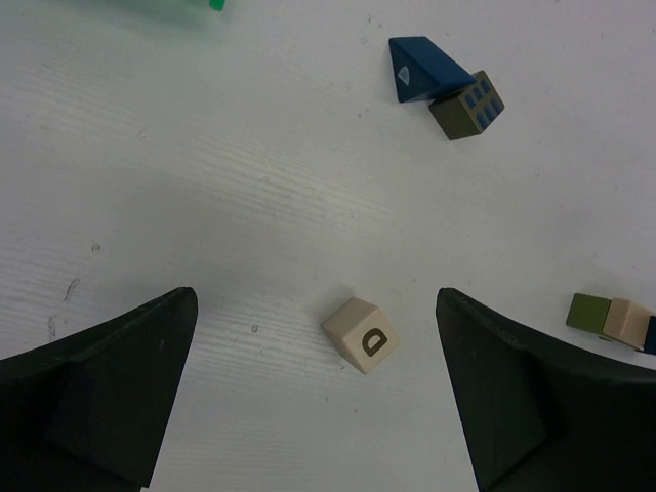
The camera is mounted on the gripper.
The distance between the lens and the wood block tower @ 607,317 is 323 mm.
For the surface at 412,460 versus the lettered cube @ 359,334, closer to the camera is the lettered cube @ 359,334.
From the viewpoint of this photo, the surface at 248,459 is 238 mm away.
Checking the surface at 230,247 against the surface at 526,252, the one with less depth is the surface at 230,247.
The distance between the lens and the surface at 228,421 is 231 mm.
